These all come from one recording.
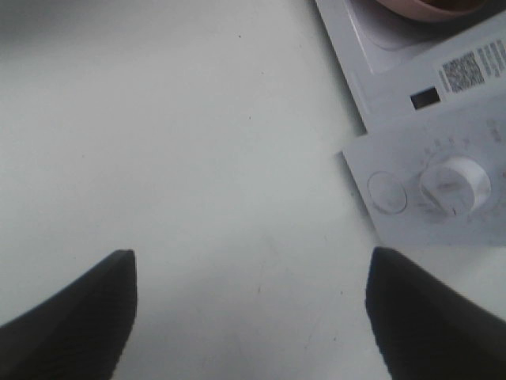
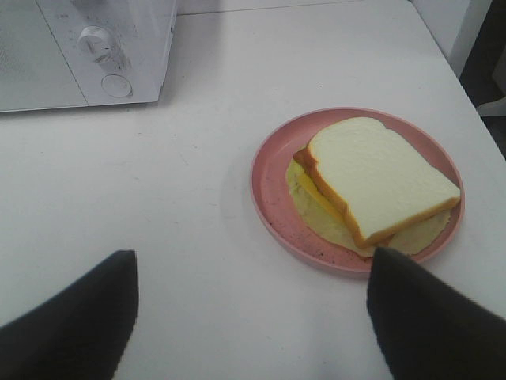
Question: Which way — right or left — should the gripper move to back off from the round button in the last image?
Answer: right

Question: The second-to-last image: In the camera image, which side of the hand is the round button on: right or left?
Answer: right

